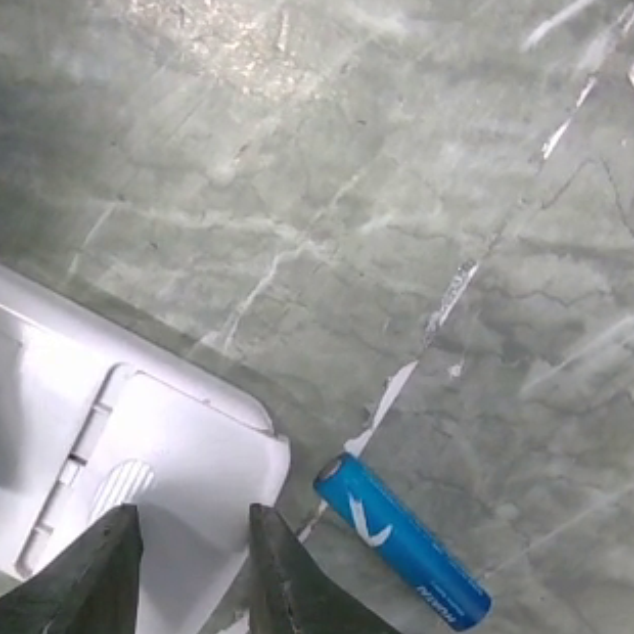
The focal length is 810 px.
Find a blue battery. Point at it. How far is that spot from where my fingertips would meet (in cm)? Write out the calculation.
Where the fingertips would meet: at (188, 525), depth ~ 14.9 cm
Blue battery: at (350, 489), depth ~ 15.5 cm
Ahead = object depth - fingertip depth = 15.5 - 14.9 = 0.6 cm
Right of the fingertips ~ 3.1 cm
Down from the fingertips ~ -0.6 cm
Total distance = sqrt(ahead**2 + right**2 + down**2) = sqrt(0.6**2 + 3.1**2 + (-0.6)**2) = 3.2 cm
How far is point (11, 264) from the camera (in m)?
0.16
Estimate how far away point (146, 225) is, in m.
0.16
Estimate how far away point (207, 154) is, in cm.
15.2
